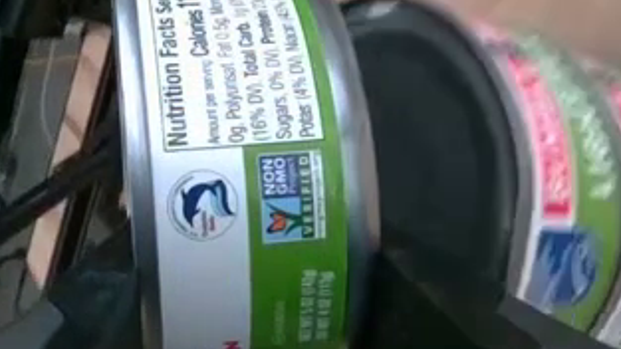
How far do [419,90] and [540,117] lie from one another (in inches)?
0.85

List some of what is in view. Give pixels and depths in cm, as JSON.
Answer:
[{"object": "tilted tuna tin", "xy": [239, 179], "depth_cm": 8.5}]

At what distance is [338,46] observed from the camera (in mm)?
95

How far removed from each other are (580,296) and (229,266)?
0.238 ft

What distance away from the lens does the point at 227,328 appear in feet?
0.290

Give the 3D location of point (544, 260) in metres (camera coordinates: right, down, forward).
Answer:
(0.039, 0.014, 0.118)

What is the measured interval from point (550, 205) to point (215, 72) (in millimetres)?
63

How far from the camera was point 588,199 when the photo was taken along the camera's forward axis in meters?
0.123

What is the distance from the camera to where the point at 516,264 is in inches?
4.49

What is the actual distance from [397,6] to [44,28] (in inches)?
16.78

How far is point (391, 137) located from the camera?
0.428 ft

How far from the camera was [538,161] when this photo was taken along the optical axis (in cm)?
11.5

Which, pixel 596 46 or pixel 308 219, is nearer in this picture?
pixel 308 219

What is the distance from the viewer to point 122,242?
8.9cm

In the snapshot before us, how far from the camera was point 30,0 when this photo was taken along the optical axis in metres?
0.459

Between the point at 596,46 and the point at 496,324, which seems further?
the point at 596,46

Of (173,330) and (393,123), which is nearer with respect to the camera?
(173,330)

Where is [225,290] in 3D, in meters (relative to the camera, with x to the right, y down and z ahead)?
(-0.012, 0.015, 0.087)
